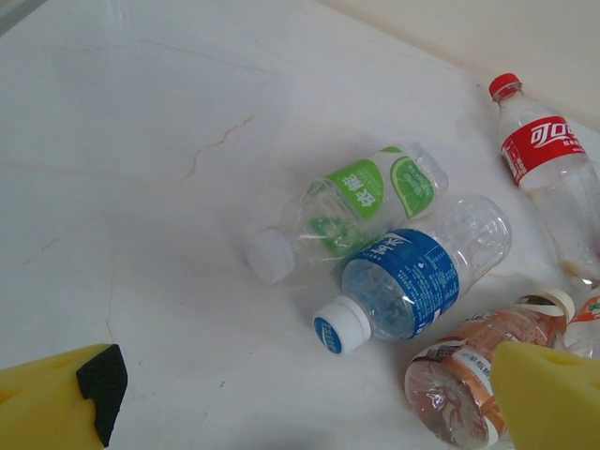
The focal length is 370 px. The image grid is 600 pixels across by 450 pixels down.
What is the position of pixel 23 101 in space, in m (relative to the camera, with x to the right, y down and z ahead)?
(-0.203, -0.090, 0.267)

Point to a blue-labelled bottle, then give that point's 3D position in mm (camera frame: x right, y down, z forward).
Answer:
(413, 277), at (66, 31, 215)

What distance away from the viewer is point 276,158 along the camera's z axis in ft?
1.01

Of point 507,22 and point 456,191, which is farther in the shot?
point 507,22

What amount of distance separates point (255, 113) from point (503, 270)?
0.851 ft

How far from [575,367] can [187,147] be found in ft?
0.90

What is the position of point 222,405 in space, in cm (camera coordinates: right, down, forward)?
(-4.5, 10.4, 21.1)

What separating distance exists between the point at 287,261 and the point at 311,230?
0.98 inches

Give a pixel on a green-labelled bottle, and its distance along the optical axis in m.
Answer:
(360, 201), 0.239 m

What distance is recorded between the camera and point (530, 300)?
0.872 ft

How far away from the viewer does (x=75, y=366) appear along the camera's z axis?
0.08 meters

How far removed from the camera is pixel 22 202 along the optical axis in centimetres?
23.3

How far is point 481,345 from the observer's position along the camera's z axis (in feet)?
0.73

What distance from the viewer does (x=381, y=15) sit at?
0.44 metres

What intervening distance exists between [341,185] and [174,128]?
14.7cm

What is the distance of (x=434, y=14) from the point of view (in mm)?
426

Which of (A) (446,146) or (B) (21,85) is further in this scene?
(A) (446,146)

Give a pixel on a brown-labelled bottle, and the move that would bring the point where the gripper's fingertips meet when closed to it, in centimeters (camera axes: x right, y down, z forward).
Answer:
[464, 375], offset (9.1, 5.0, 11.2)

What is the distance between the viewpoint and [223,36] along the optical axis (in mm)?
364

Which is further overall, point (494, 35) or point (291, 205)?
point (494, 35)
